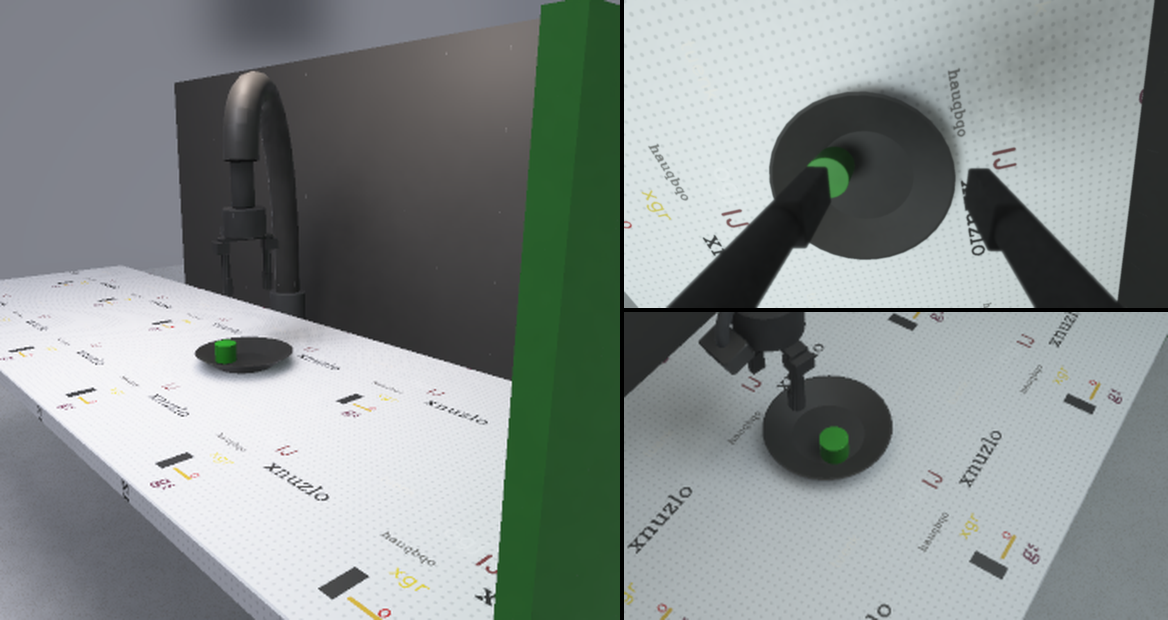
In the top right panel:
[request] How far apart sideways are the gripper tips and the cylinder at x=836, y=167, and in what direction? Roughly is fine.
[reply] Left: 5 centimetres.
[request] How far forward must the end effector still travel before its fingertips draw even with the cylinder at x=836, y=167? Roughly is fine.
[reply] 8 centimetres.
